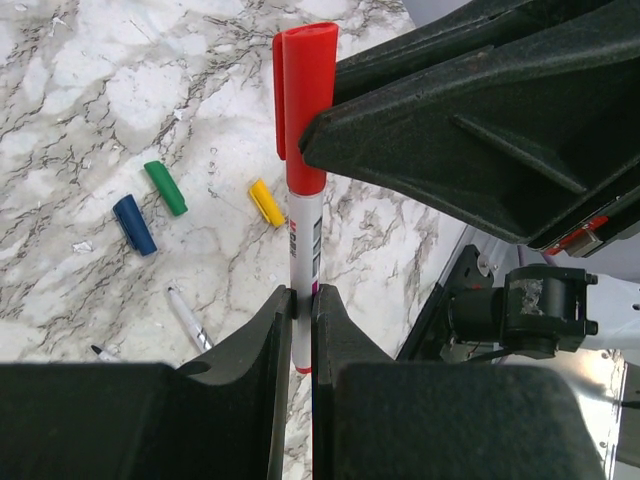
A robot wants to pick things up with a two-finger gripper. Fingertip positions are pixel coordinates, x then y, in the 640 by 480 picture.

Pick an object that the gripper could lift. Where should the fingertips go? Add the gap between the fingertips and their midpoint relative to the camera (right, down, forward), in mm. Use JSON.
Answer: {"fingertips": [[237, 163], [291, 244]], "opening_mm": 83, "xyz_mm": [-50, -34, 335]}

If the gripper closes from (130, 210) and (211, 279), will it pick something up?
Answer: No

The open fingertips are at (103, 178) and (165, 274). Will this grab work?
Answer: Yes

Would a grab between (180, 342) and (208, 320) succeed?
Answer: Yes

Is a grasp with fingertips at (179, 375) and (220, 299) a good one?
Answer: Yes

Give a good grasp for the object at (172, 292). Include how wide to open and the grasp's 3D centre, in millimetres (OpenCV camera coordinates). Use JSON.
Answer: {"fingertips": [[167, 330], [204, 305]], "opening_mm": 31, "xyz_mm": [-98, 51, 280]}

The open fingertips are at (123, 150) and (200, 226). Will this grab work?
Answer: Yes

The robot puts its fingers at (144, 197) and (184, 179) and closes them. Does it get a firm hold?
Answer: Yes

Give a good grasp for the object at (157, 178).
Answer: [[144, 200], [186, 180]]

